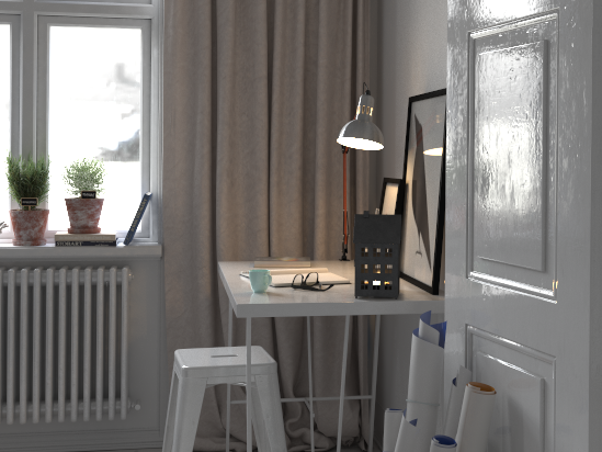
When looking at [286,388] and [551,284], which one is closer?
[551,284]

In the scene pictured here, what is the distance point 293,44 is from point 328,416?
1497mm

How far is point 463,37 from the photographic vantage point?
2378 millimetres

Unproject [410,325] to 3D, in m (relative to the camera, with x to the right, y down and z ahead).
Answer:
(0.40, 0.36, 3.54)

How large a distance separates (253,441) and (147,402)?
19.0 inches

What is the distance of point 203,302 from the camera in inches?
154

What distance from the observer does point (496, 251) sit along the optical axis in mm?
2237

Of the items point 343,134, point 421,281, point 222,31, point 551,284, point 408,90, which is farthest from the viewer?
point 222,31

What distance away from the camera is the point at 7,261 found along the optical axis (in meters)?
3.91

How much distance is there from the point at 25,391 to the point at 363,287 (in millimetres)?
1635

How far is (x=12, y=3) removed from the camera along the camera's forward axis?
394cm

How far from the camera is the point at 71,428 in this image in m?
4.03

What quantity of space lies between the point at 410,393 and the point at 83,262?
6.47 ft

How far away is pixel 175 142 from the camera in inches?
154

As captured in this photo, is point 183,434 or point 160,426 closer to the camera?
point 183,434

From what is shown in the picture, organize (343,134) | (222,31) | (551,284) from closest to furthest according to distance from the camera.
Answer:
(551,284) < (343,134) < (222,31)

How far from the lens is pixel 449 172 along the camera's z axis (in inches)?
97.4

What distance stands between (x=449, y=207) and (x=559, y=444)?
71 cm

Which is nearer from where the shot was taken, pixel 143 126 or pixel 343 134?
pixel 343 134

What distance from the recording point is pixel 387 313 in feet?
9.02

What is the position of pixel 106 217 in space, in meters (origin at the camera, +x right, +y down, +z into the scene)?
(-0.81, -0.04, 4.11)

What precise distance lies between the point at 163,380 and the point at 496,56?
91.4 inches

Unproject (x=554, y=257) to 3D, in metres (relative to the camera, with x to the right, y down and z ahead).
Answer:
(0.53, 0.06, 2.00)
